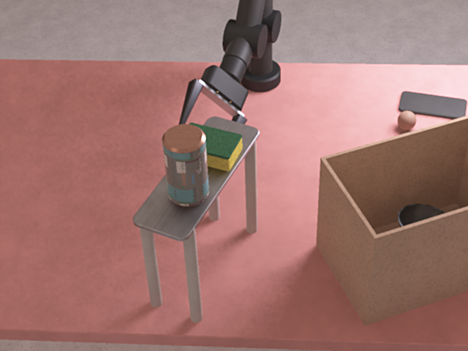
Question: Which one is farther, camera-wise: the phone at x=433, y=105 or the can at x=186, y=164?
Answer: phone

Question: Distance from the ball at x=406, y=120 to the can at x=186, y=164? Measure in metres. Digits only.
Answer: 0.67

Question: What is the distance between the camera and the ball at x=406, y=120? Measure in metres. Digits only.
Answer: 1.88

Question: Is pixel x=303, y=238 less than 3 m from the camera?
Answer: yep

